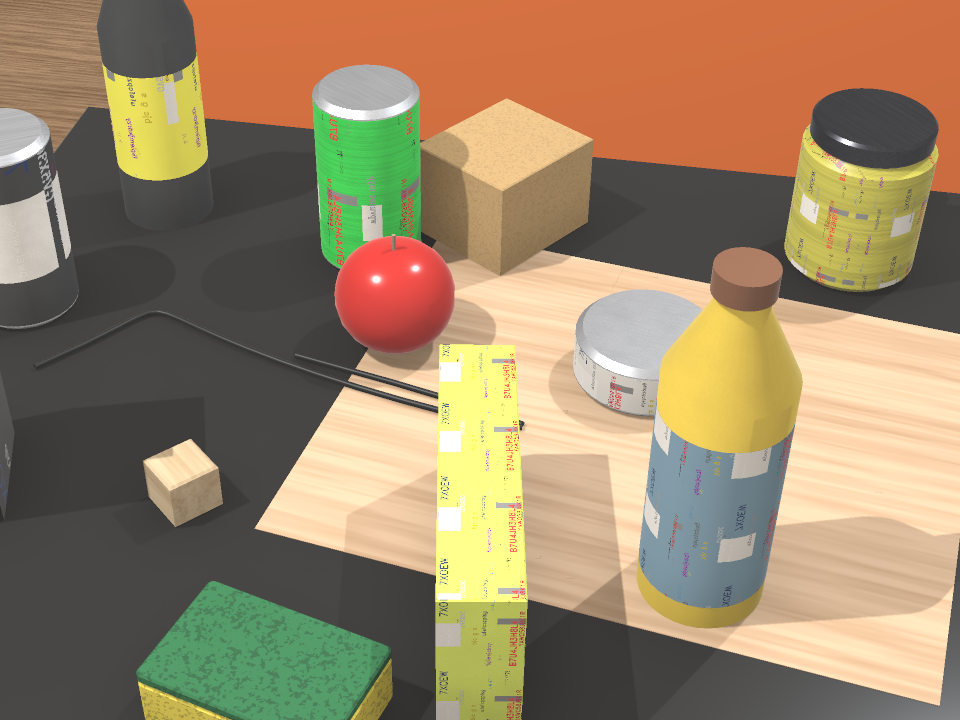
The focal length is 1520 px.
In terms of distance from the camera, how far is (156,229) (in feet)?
3.35

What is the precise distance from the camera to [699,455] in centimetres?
68.8

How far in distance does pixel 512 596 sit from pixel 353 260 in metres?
0.30

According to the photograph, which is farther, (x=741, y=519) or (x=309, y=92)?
(x=309, y=92)

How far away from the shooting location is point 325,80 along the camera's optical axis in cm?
93.8

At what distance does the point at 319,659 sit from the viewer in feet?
2.27

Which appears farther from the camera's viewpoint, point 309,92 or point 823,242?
point 309,92

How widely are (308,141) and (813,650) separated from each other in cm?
56.0

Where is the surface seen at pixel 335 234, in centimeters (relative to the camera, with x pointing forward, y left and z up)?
(97.0, 9.2, 8.0)

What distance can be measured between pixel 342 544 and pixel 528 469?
116 millimetres

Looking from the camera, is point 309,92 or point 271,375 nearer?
point 271,375

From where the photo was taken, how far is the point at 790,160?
123.6 cm

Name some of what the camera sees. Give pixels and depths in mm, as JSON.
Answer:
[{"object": "box", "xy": [504, 185], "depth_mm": 950}, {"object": "block", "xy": [183, 482], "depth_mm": 792}]

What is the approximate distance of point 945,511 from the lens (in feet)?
2.70

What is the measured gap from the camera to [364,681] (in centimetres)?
68.3

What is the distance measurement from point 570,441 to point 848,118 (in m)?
0.27

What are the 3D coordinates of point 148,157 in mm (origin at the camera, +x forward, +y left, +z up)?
(987, 216, 132)

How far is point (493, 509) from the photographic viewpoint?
2.278 ft
